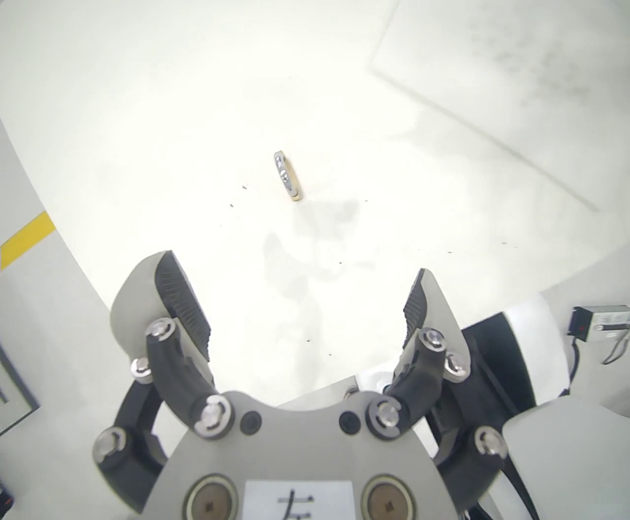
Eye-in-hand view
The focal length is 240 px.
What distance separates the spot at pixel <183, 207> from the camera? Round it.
About 25cm
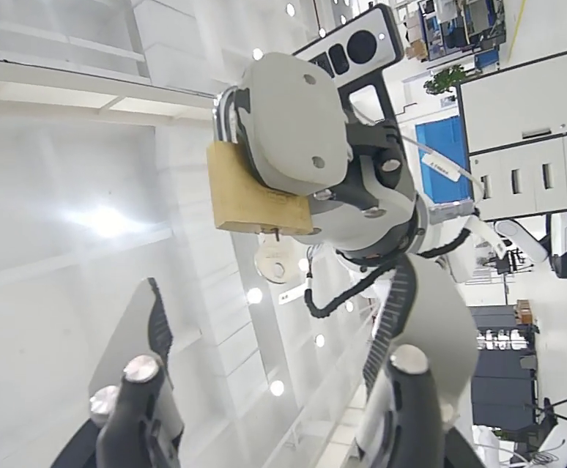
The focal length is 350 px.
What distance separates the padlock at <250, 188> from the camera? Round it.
About 13cm
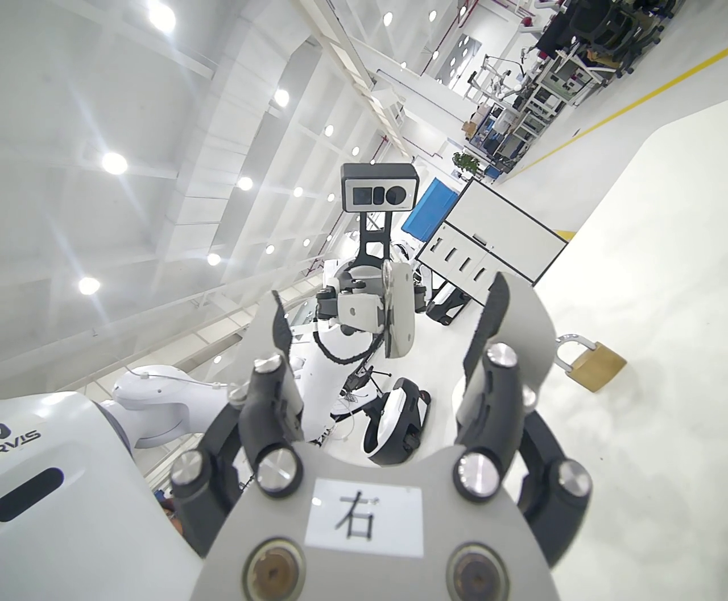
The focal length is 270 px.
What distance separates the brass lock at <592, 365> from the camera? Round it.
About 25cm
